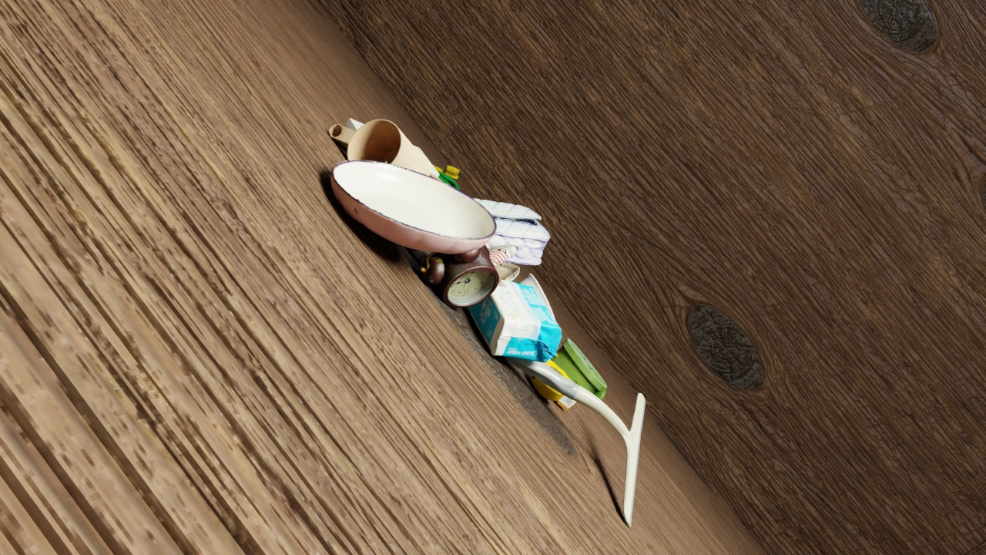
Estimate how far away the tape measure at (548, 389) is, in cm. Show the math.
Endpoints: (532, 377), (557, 401)
Real size ≈ 4.9 cm
Size in pixels = sqrt((557 - 532)^2 + (401 - 377)^2) = 35 px
Focal length ≈ 710 px
Distance from the camera = focal length * real size / size in pixels = 710 * 4.9 / 35 = 99.4 cm
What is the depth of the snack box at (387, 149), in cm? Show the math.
Endpoints: (347, 154), (438, 173)
Real size ≈ 15.5 cm
Size in pixels = sqrt((438 - 347)^2 + (173 - 154)^2) = 93 px
Distance from the camera = focal length * real size / size in pixels = 710 * 15.5 / 93 = 118.3 cm
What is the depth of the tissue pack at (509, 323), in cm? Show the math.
Endpoints: (501, 281), (541, 361)
Real size ≈ 11.9 cm
Size in pixels = sqrt((541 - 501)^2 + (361 - 281)^2) = 89 px
Distance from the camera = focal length * real size / size in pixels = 710 * 11.9 / 89 = 94.9 cm
